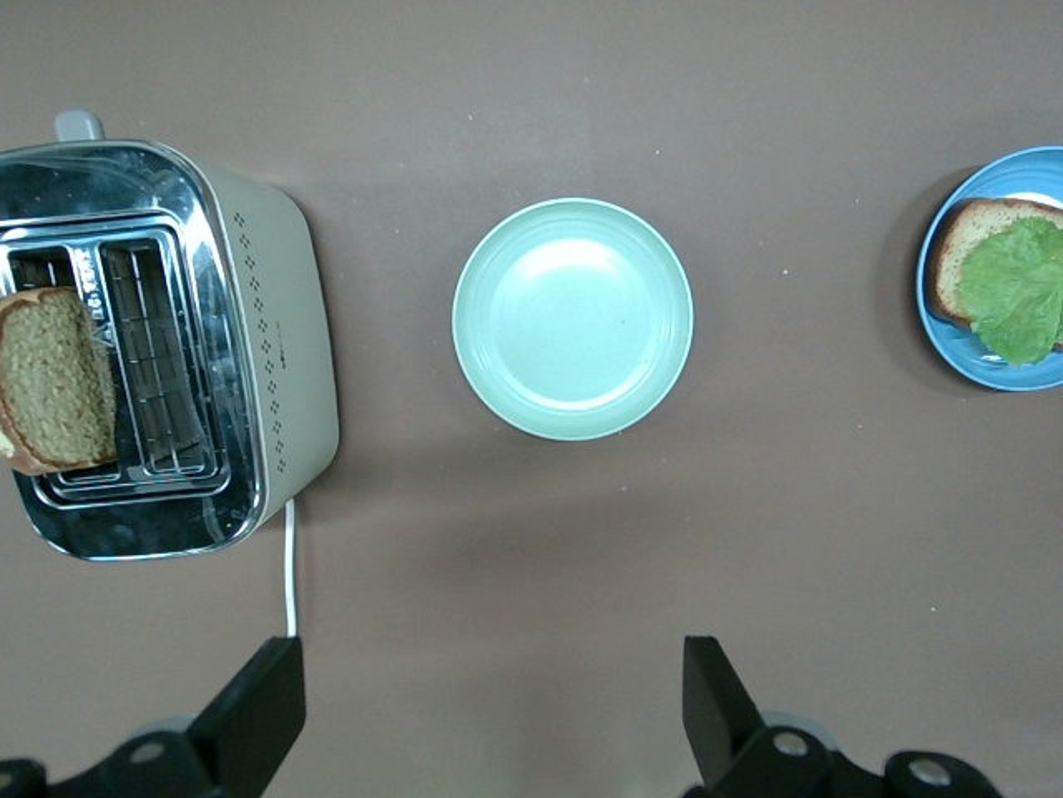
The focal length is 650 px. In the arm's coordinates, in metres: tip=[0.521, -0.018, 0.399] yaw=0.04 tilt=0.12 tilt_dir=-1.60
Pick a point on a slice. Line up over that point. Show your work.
Slice: pixel (57, 386)
Going straight down, the gripper lands at: (528, 382)
Error right in the image ~ -0.268 m
Error up in the image ~ 0.035 m
Image right, in the arm's axes = (cos(yaw), sin(yaw)) = (cos(0.04), sin(0.04)) = (0.999, 0.040)
Image up, in the arm's axes = (-sin(yaw), cos(yaw)) = (-0.040, 0.999)
Move = error right * image right + error up * image up = -0.268 * (0.999, 0.040) + 0.035 * (-0.040, 0.999) = (-0.269, 0.024) m
Goal = tip + move = (0.521, -0.018) + (-0.269, 0.024) = (0.252, 0.006) m
Distance to move = sqrt((-0.269)**2 + 0.024**2) = 0.270 m
Already lined up (within 0.02 m)? 0.270 >= 0.02, so no
